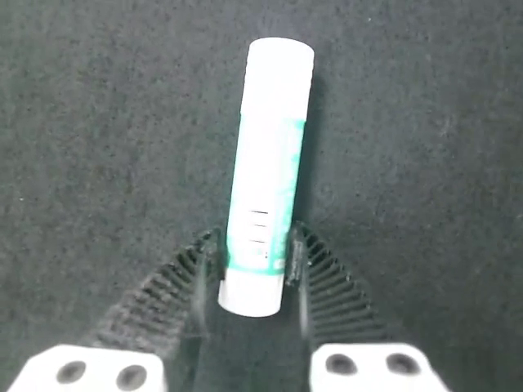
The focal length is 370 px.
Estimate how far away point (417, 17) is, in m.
0.151
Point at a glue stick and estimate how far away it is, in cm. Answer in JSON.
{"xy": [269, 156], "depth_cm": 13.4}
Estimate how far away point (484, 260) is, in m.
0.151
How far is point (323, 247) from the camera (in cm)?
11.7
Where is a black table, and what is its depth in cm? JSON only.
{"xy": [99, 122], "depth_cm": 16.6}
